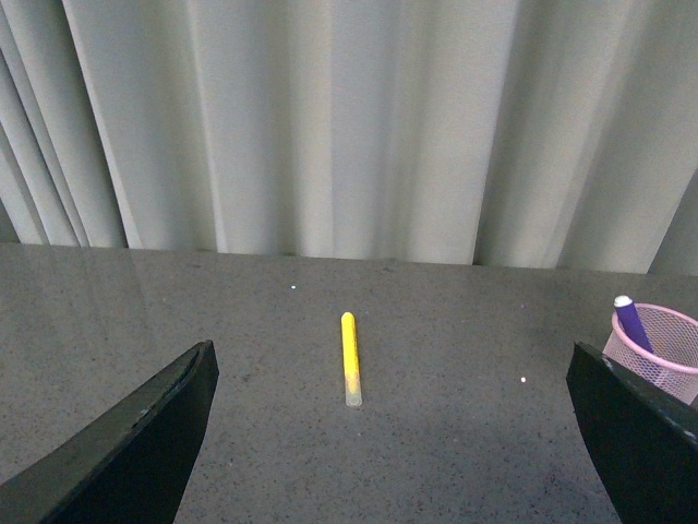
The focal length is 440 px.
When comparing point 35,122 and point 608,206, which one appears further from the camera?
point 608,206

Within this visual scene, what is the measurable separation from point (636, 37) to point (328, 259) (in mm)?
479

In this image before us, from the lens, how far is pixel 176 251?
2.182ft

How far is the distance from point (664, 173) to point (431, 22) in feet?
1.207

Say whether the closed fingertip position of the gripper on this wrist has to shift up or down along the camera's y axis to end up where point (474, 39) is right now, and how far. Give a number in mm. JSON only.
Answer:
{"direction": "up", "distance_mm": 278}

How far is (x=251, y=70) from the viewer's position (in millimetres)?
530

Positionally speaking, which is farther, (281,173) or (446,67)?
(281,173)

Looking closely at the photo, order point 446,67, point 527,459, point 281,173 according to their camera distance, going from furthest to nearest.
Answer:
point 281,173 → point 446,67 → point 527,459

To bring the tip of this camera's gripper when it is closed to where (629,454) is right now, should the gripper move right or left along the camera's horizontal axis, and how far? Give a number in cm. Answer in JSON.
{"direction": "right", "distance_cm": 4.4}

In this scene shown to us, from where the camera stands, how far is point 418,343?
50.4cm

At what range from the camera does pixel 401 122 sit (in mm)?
584

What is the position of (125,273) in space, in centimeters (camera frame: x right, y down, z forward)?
(-31.4, 0.7, 61.0)

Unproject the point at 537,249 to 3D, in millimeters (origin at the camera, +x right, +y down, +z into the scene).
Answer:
(283, -29, 650)

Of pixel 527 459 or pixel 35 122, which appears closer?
pixel 527 459

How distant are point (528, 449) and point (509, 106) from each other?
0.421 m

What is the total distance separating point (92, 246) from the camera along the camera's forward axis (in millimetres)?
661

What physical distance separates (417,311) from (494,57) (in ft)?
1.025

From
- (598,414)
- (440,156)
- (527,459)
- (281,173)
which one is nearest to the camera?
(598,414)

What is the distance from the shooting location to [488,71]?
1.644ft

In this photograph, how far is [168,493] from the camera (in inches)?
3.16

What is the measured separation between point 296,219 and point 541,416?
0.415 m

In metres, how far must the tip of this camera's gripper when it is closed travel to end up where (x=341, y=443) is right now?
0.315

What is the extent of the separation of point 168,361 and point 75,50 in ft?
1.269

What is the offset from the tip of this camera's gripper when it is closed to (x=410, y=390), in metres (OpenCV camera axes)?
(0.054, 0.102, 0.341)

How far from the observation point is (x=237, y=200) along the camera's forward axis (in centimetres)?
61.4

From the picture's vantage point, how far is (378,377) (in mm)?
456

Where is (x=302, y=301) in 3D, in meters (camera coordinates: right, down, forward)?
(-0.059, 0.043, 0.565)
